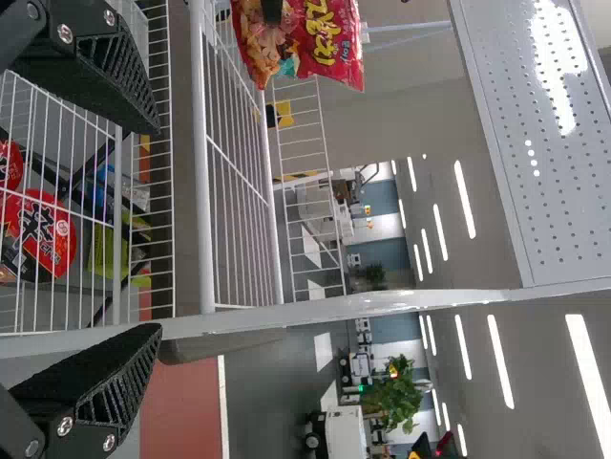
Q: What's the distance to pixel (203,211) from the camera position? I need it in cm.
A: 34.4 centimeters
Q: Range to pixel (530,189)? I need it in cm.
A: 54.0 centimeters
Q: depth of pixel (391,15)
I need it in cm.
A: 182.7 centimeters
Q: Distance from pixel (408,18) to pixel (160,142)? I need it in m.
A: 1.604 meters
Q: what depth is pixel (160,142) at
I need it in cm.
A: 67.4 centimeters
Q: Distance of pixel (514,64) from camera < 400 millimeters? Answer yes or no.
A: no
